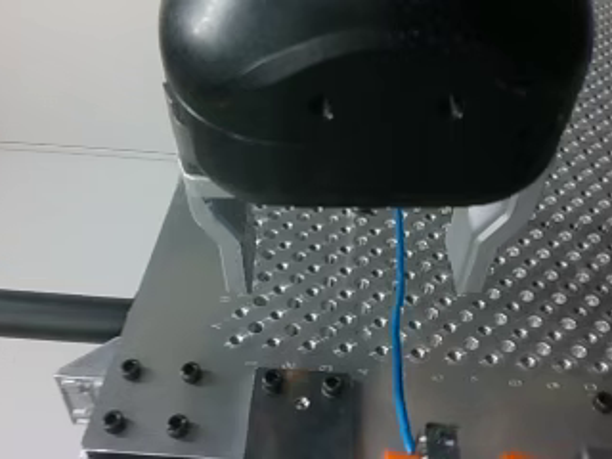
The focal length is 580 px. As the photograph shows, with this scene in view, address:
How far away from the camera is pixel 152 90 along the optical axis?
1473 mm

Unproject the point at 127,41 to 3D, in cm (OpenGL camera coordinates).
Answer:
(-42.0, 44.2, -138.9)

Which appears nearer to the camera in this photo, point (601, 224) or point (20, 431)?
point (601, 224)

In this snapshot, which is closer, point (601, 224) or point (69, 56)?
point (601, 224)

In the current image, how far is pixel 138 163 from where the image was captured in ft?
5.207

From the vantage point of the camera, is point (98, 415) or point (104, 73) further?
point (104, 73)

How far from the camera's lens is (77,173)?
1.536m

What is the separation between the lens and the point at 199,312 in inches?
12.97

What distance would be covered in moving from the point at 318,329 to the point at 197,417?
82mm

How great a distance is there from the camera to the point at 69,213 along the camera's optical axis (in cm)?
141.8

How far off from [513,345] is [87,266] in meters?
1.138

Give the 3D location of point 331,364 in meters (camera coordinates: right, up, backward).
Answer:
(0.014, -0.072, -0.307)

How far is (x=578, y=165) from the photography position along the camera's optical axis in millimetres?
466

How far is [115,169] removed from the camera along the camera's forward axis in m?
1.561

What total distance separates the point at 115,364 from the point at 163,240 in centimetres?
9.7

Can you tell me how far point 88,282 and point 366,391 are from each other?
1.087 m

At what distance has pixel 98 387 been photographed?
309 millimetres
